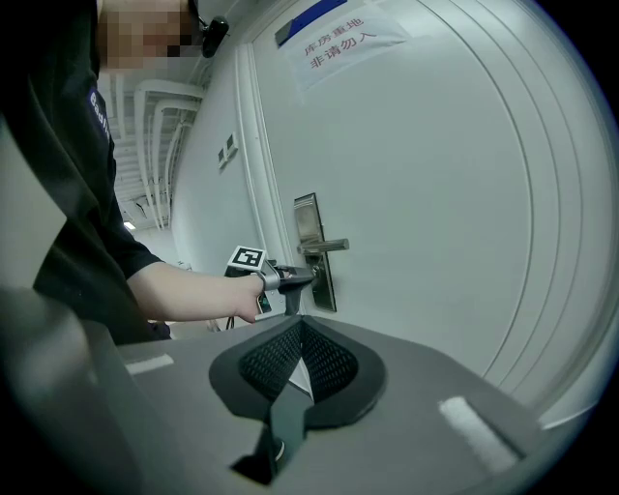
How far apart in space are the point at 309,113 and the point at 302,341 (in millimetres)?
452

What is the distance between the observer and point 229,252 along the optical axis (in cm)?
75.7

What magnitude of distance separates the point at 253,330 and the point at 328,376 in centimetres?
5.3

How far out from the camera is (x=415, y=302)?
26.3 centimetres

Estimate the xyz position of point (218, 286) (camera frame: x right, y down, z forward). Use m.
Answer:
(-0.152, 0.070, 0.218)

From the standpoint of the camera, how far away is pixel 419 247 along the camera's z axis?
0.241m

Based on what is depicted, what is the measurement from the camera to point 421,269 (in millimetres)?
246

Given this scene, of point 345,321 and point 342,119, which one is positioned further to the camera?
point 345,321

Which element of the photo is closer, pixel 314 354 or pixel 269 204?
pixel 314 354

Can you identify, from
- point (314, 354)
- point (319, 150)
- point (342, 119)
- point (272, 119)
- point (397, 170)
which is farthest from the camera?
point (272, 119)

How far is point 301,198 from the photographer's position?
14.91 inches

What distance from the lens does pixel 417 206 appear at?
0.226 meters

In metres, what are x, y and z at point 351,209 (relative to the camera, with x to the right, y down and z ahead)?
(0.094, -0.079, 0.308)

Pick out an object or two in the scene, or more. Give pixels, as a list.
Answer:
- paper notice (337, 38)
- plate (311, 253)

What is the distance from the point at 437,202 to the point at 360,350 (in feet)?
0.903

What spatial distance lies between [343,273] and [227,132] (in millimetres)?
774

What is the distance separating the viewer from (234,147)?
0.502 metres

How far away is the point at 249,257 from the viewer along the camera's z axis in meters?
0.282
